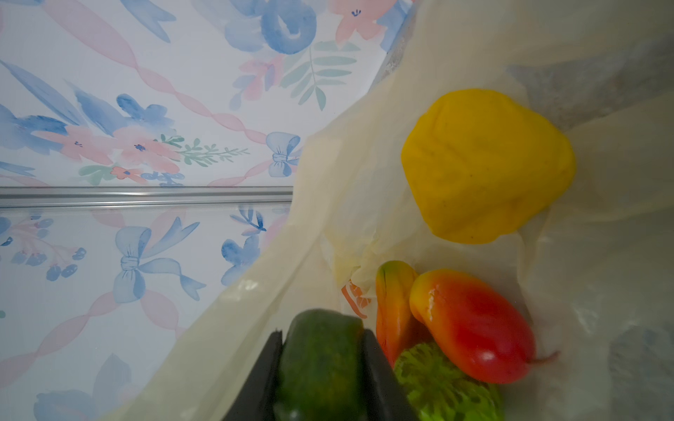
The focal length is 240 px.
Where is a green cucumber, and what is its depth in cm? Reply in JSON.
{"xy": [319, 389], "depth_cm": 6.8}
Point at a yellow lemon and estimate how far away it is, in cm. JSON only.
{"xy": [490, 161], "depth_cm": 10.8}
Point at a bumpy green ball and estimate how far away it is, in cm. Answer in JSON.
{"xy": [445, 395], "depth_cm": 14.5}
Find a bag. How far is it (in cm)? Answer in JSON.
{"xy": [569, 82], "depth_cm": 12.5}
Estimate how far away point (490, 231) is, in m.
0.129
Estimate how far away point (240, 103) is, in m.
0.349
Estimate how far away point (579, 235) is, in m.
0.115
